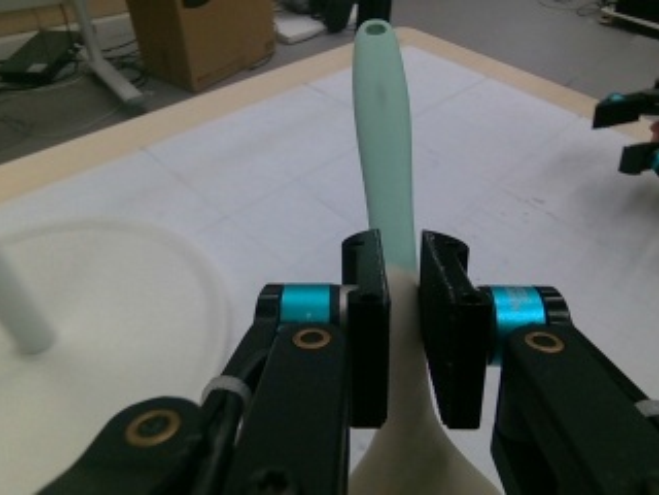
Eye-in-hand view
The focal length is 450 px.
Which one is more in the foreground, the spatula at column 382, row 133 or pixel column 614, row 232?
the spatula at column 382, row 133
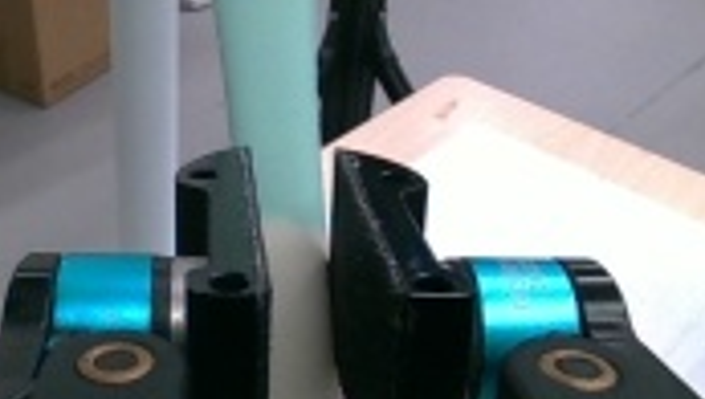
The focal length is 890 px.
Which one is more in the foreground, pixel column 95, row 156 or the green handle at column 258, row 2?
the green handle at column 258, row 2
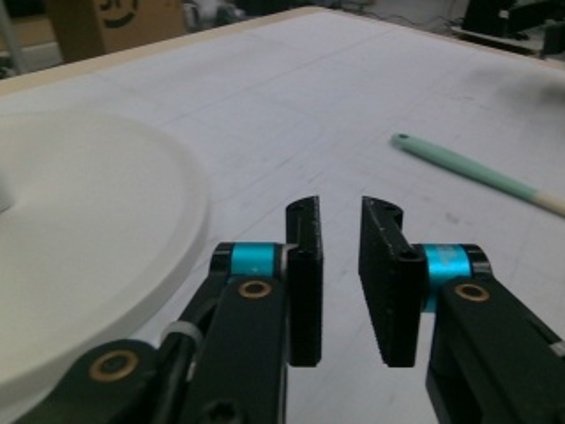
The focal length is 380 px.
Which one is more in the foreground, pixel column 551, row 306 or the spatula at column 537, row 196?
pixel column 551, row 306
